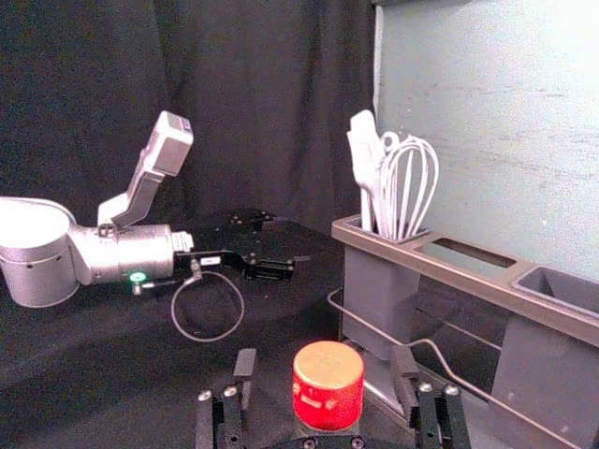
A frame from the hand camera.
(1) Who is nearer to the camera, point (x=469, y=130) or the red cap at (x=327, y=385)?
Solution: the red cap at (x=327, y=385)
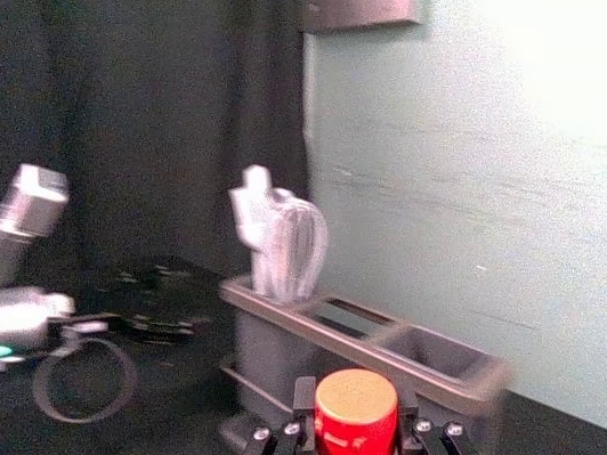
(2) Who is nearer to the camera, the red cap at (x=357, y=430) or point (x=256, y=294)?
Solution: the red cap at (x=357, y=430)
